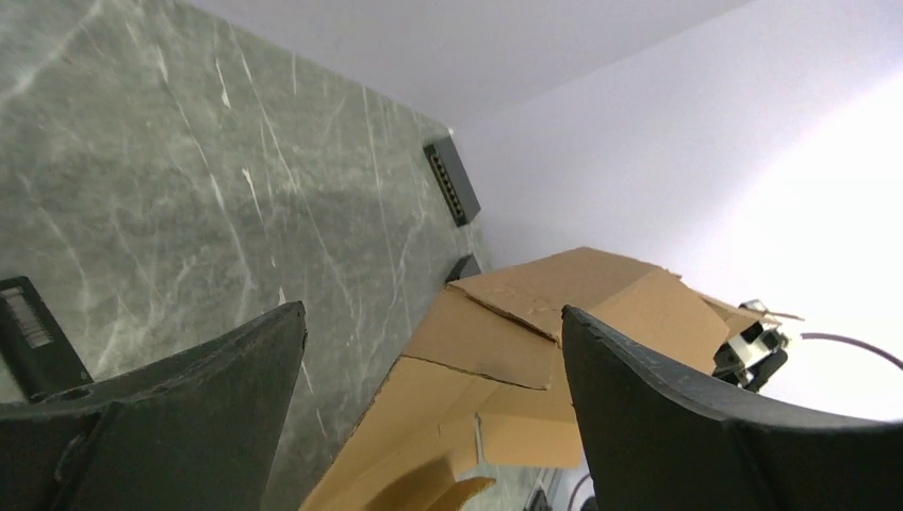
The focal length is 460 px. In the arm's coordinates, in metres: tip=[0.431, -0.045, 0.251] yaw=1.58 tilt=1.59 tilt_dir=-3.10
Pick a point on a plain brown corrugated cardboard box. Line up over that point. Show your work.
Plain brown corrugated cardboard box: at (487, 348)
Going straight down, the gripper lands at: (59, 441)
Error right in the image ≈ 0.066 m
Error up in the image ≈ 0.023 m
Image right, in the arm's axes = (cos(yaw), sin(yaw)) = (cos(1.58), sin(1.58)) = (-0.009, 1.000)
Image up, in the arm's axes = (-sin(yaw), cos(yaw)) = (-1.000, -0.009)
Move = error right × image right + error up × image up = 0.066 × (-0.009, 1.000) + 0.023 × (-1.000, -0.009) = (-0.024, 0.066) m
Goal = tip + move = (0.431, -0.045) + (-0.024, 0.066) = (0.407, 0.021) m
Length of the move = √((-0.024)² + 0.066²) = 0.070 m
Lined up before the move (within 0.02 m)? 0.070 ≥ 0.02, so no
